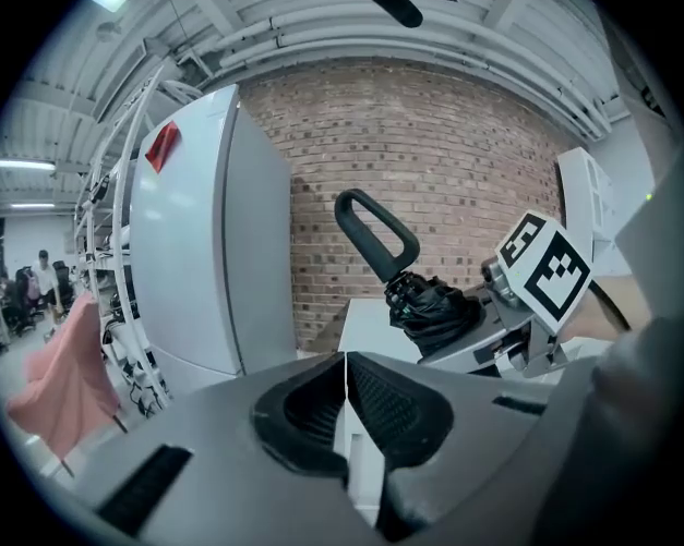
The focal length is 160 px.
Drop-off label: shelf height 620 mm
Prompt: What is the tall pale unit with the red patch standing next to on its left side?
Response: A white shelving rack

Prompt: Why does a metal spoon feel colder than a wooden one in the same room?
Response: Metal conducts heat away from your hand faster than wood does.

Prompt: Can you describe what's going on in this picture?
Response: This is a wide, fisheye view from a gripper with dark textured fingers, in a workshop-like room with exposed pipes along the ceiling. A black folded object with a looped handle stands in front, near a white cube printed with black square markers. Behind are a brick wall, a tall pale fridge-like unit, white shelving and a pink chair, with people far off on the left.

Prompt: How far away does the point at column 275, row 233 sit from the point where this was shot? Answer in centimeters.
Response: Roughly 68.4 cm from the viewpoint.

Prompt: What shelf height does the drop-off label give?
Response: The label gives a shelf height of 620 mm.

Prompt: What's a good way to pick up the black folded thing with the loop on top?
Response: Grip it firmly by the loop

